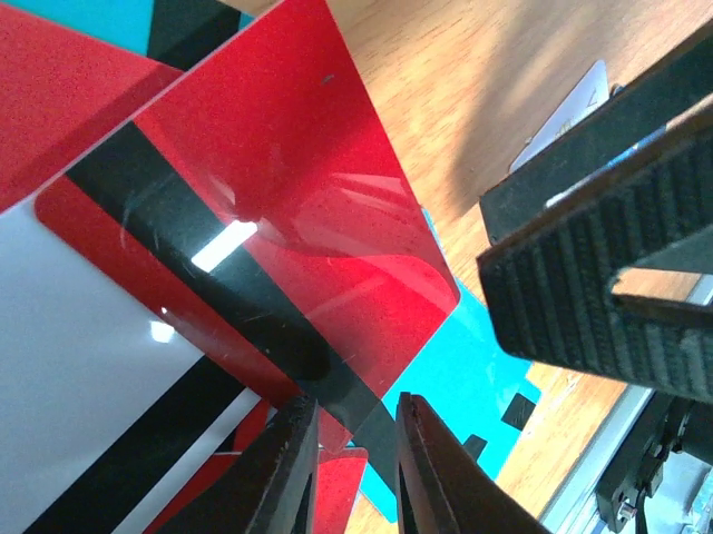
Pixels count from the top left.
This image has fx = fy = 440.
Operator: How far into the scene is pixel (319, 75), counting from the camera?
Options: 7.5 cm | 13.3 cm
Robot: 7.5 cm
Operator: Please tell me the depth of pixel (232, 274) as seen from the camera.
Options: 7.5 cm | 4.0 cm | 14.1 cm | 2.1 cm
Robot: 7.5 cm
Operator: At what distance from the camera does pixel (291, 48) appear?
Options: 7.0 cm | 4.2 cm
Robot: 7.0 cm
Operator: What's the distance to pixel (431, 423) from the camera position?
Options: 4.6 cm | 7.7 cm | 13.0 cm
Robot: 7.7 cm
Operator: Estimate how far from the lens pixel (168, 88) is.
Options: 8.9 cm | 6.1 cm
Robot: 6.1 cm
